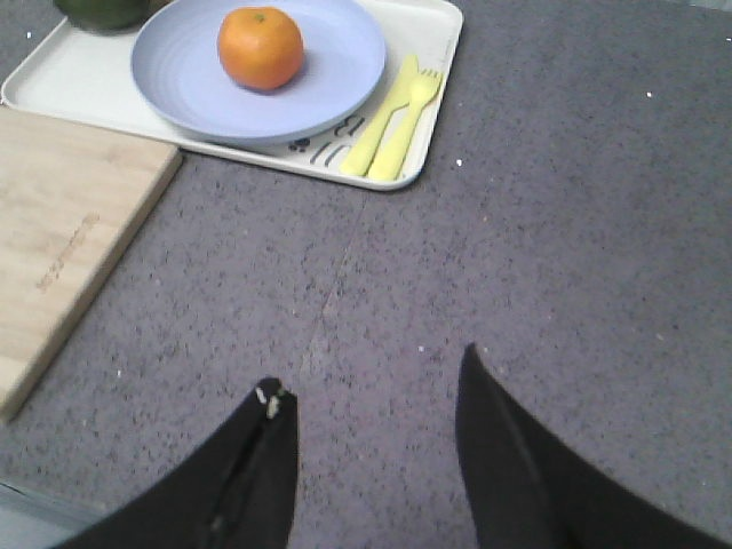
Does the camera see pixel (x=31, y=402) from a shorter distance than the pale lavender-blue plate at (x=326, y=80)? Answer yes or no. yes
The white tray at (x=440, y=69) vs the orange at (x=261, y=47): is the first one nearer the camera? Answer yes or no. no
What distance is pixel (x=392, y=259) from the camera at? I'd estimate 41.4 cm.
